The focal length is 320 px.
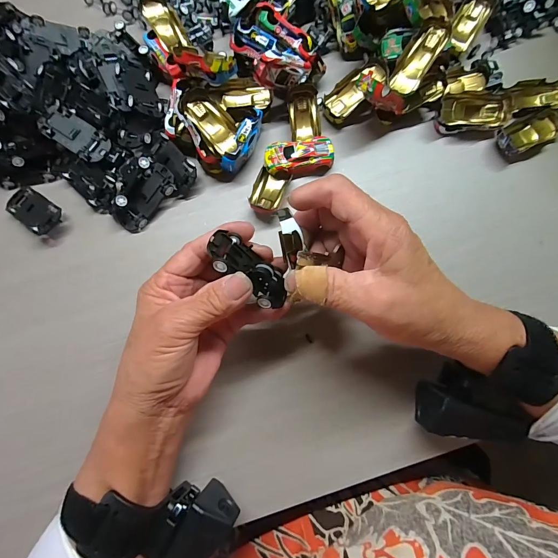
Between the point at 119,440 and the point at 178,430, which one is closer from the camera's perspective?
the point at 119,440

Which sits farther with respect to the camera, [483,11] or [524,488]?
[524,488]

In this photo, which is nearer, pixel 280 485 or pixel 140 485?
pixel 140 485

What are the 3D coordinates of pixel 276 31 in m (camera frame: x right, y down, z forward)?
(-0.002, -0.228, 0.288)

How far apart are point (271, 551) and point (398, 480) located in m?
0.121

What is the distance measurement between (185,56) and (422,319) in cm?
29.9

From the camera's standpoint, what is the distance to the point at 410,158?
0.308 m

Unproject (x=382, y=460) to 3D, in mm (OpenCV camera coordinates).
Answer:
(80, 140, 257)

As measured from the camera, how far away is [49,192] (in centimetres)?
29.8

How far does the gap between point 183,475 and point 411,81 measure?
0.388 metres

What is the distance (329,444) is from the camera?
0.268 meters

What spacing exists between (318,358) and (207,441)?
0.361 feet

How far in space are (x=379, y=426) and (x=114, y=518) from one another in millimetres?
189

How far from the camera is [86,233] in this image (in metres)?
0.292

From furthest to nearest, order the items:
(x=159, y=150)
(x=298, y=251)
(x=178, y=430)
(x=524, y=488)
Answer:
(x=524, y=488) → (x=159, y=150) → (x=178, y=430) → (x=298, y=251)

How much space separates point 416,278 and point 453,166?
192 mm

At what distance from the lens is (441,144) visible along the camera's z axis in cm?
31.2

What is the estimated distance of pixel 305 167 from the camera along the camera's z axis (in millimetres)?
294

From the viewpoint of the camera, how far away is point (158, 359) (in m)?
0.189

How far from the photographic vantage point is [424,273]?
18.0cm

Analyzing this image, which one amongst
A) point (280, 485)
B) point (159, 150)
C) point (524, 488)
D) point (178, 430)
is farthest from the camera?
point (524, 488)

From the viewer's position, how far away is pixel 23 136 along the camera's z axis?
286 millimetres

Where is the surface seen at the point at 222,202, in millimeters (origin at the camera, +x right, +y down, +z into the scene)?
(-53, -72, 297)
